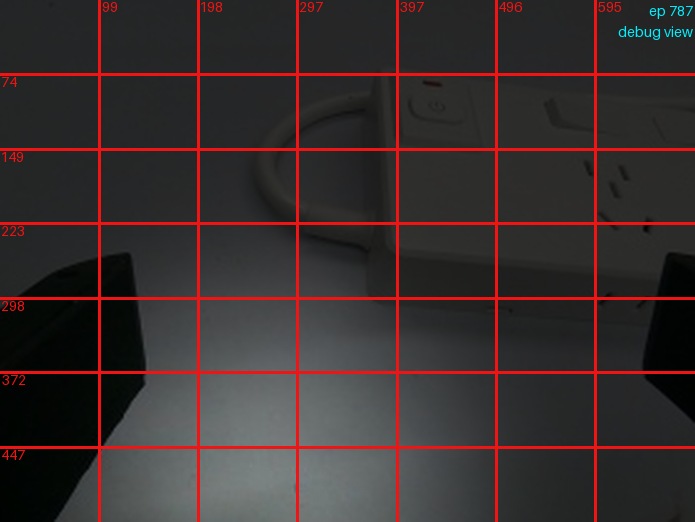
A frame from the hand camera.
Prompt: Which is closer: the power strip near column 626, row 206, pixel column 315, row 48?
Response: power strip near column 626, row 206

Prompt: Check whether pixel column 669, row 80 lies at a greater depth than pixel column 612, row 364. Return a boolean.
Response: True

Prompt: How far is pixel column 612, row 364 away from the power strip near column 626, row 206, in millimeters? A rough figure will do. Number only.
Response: 51

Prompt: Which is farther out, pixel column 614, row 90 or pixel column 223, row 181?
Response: pixel column 614, row 90

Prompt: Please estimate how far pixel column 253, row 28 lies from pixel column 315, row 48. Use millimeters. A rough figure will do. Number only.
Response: 29

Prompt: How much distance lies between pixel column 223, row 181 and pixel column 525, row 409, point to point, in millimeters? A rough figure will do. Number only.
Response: 121

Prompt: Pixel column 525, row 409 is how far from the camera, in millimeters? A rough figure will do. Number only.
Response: 151

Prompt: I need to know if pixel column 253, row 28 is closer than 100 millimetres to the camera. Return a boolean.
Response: False

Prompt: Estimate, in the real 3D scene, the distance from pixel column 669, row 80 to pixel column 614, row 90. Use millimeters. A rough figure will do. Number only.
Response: 39

